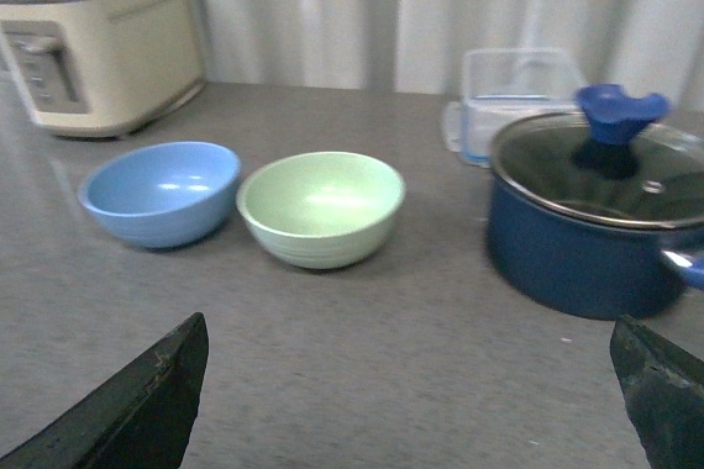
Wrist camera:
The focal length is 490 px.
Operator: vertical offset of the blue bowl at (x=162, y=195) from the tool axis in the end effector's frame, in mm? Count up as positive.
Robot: -154
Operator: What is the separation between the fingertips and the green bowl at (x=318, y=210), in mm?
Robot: 358
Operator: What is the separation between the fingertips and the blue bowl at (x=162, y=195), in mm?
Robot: 434
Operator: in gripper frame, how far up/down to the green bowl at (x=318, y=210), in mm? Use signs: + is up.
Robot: -152
